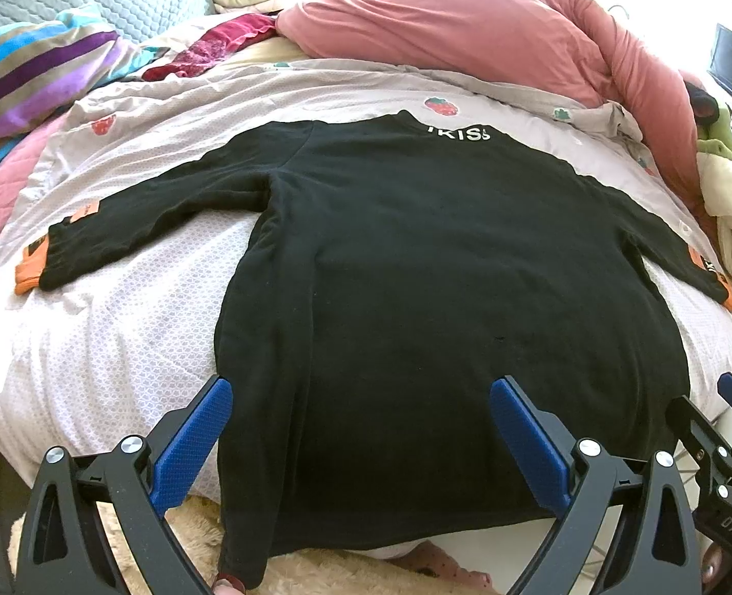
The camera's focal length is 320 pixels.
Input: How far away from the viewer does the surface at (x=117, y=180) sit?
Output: Approx. 0.28 m
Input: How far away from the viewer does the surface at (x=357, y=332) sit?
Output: Approx. 0.18 m
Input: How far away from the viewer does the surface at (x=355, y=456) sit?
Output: Approx. 0.15 m
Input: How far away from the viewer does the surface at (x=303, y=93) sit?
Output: Approx. 0.41 m
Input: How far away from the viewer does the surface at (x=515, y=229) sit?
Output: Approx. 0.26 m
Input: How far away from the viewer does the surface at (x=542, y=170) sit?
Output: Approx. 0.34 m
